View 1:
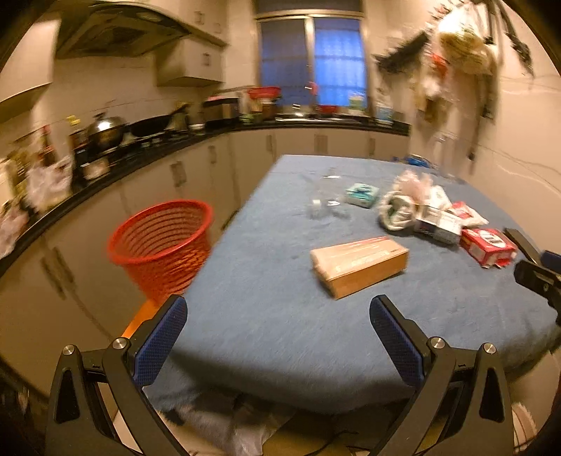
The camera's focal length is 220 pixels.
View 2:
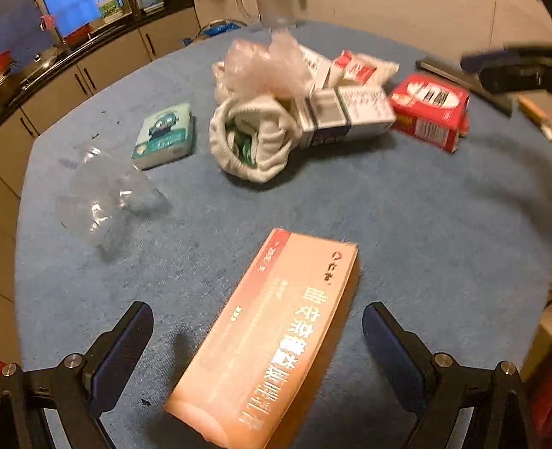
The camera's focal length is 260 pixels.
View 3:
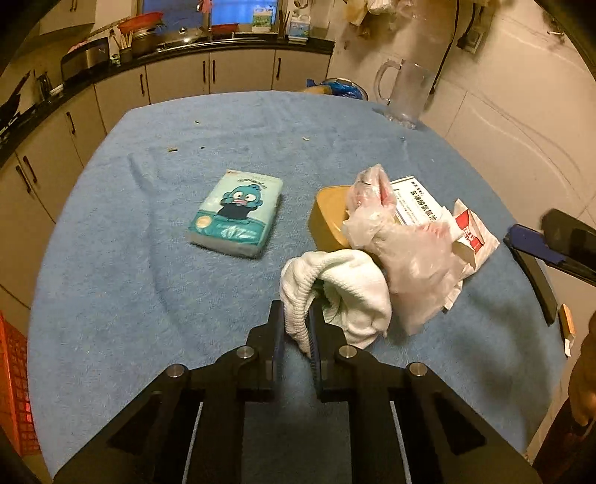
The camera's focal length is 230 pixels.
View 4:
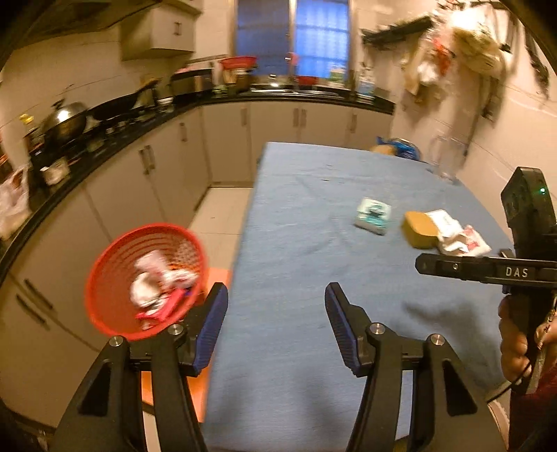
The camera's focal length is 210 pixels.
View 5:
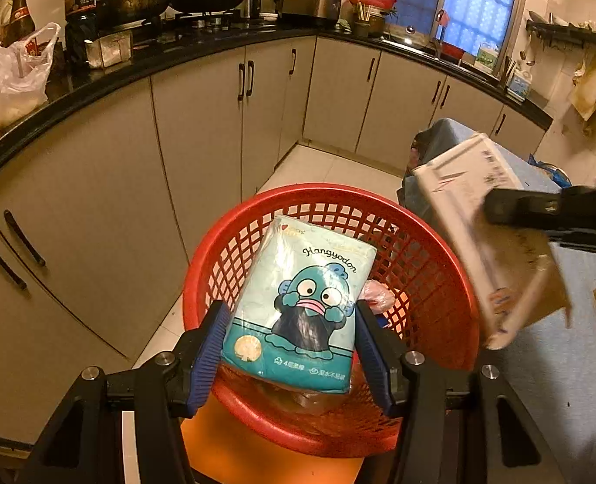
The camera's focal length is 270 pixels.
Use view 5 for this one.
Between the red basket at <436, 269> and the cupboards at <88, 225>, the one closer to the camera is the red basket.
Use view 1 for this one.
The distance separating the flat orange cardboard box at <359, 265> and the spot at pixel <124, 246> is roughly 41.0 cm.
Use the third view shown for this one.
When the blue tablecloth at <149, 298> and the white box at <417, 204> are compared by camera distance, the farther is the white box.
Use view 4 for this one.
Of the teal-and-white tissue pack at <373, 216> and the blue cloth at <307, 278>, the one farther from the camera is the teal-and-white tissue pack.
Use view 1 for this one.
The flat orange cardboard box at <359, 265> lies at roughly 21.0 cm from the camera.
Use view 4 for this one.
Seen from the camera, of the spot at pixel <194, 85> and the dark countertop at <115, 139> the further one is the spot at pixel <194, 85>.
